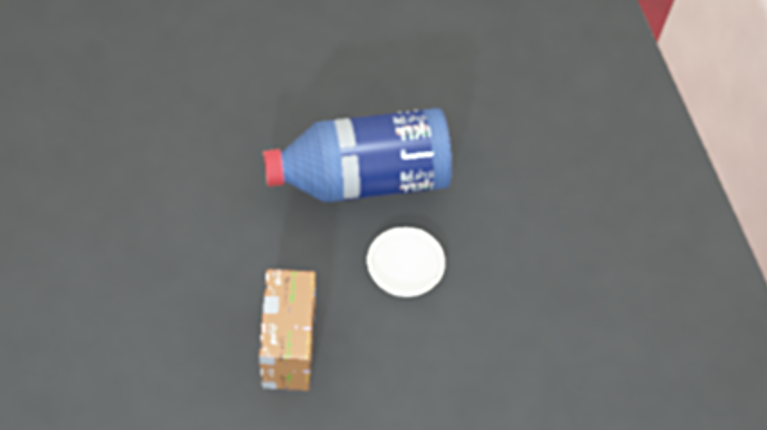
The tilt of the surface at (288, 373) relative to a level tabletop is 90°.
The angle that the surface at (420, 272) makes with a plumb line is 90°.
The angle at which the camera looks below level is 60°.
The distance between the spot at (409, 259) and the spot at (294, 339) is 154 millimetres.
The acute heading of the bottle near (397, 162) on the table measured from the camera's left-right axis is 9°.
